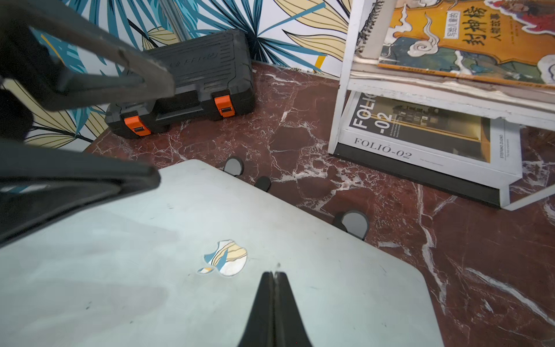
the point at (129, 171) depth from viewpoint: 7.5 centimetres.
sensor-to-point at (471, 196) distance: 33.2 centimetres.
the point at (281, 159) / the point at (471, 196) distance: 34.4 centimetres.
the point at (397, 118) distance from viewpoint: 37.9 centimetres.
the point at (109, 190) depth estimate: 8.1 centimetres.
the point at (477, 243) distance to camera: 30.8 centimetres.
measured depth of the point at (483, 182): 33.0 centimetres.
